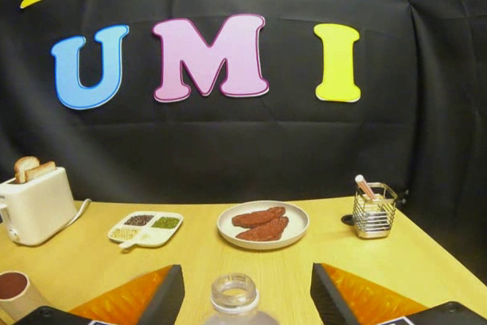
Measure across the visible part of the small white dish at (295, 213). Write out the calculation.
Actual size: about 19.9 cm
Edges: (217, 225), (308, 225)
Apparent size = 308 - 217 = 91 px
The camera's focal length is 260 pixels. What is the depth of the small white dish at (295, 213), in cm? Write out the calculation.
Depth = focal length * actual size / apparent size = 260 * 19.9 / 91 = 56.9 cm
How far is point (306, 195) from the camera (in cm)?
83.4
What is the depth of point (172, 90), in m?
0.73
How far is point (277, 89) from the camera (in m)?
0.76
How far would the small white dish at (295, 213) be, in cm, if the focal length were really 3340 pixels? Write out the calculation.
Depth = focal length * actual size / apparent size = 3340 * 19.9 / 91 = 730.4 cm
